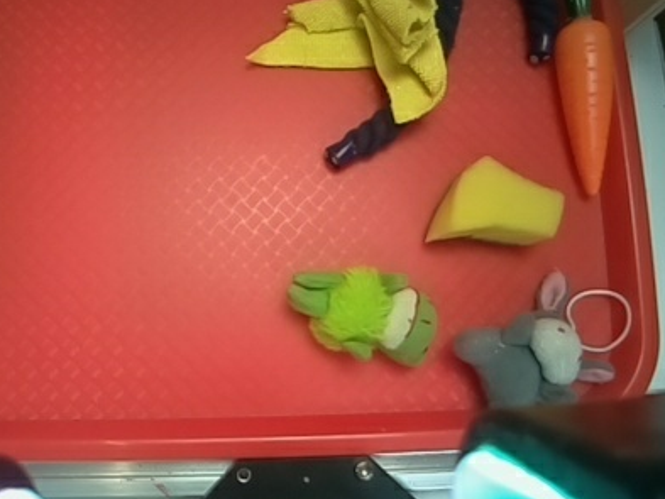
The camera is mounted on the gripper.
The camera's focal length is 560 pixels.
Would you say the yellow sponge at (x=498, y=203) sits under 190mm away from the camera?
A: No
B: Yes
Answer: A
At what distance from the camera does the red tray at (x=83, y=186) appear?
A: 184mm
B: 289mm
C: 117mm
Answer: B
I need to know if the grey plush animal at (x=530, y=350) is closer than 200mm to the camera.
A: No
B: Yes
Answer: A
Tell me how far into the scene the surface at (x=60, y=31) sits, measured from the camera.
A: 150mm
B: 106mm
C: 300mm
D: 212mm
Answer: C
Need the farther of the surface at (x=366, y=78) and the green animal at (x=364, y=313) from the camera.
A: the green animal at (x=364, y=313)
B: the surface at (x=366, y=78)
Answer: B
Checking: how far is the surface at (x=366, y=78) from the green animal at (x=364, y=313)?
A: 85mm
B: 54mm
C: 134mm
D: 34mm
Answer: C
